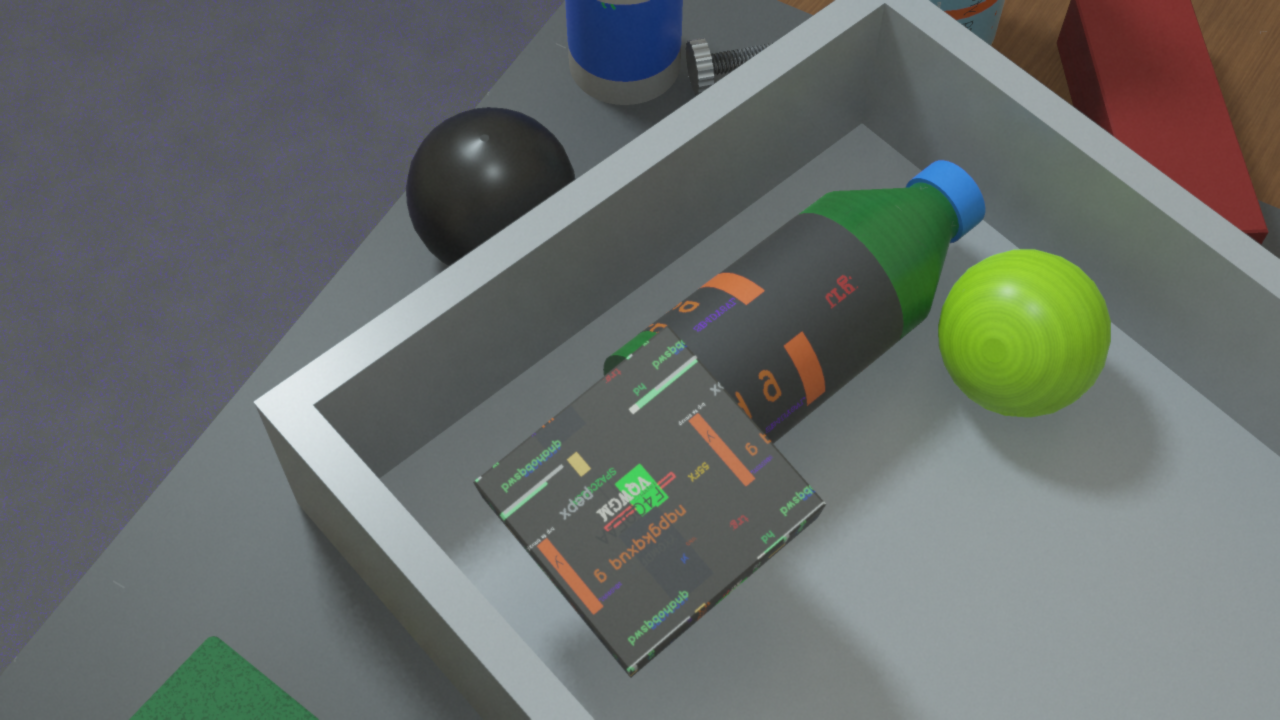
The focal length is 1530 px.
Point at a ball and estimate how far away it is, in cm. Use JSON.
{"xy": [481, 178], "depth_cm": 56.8}
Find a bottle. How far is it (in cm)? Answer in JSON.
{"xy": [823, 294], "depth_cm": 54.2}
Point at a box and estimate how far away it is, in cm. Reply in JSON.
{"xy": [649, 499], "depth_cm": 48.0}
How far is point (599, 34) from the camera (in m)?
0.635
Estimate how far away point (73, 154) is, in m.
1.786
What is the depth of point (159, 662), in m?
0.536
